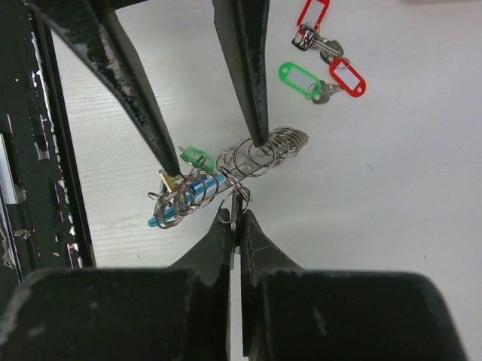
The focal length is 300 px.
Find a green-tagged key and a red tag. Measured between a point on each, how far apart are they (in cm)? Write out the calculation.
Green-tagged key: pixel (191, 154), depth: about 29.7 cm
Red tag: pixel (343, 73), depth: about 31.1 cm
Offset across the image: about 18.2 cm
Depth offset = 31.1 - 29.7 = 1.4 cm
Total distance = sqrt(offset across the image^2 + depth offset^2) = sqrt(18.2^2 + 1.4^2) = 18.3 cm
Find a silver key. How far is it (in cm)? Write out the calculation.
Position in the image: (328, 89)
Edges: (324, 103), (332, 84)
Size in pixels = sqrt((332 - 324)^2 + (103 - 84)^2) = 21 px
Actual size: about 2.2 cm
Distance from the camera = focal length * actual size / size in pixels = 300 * 2.2 / 21 = 31.4 cm
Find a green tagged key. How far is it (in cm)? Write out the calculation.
Position in the image: (291, 74)
Edges: (279, 68), (319, 91)
Size in pixels = sqrt((319 - 279)^2 + (91 - 68)^2) = 46 px
Actual size: about 4.9 cm
Distance from the camera = focal length * actual size / size in pixels = 300 * 4.9 / 46 = 32.0 cm
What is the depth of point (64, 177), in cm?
29.2
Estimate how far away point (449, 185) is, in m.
0.335
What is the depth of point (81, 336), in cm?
2.9
